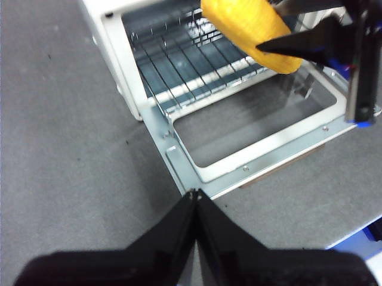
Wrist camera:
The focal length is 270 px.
Prompt: Give the sideways, vertical and forward/back distances from the fingertips to the corn near [251, 27].
1: 6 centimeters to the right / 9 centimeters up / 20 centimeters forward 2: 6 centimeters to the left / 9 centimeters down / 20 centimeters forward 3: 6 centimeters to the left / 9 centimeters up / 20 centimeters forward 4: 6 centimeters to the right / 9 centimeters down / 20 centimeters forward
Response: 1

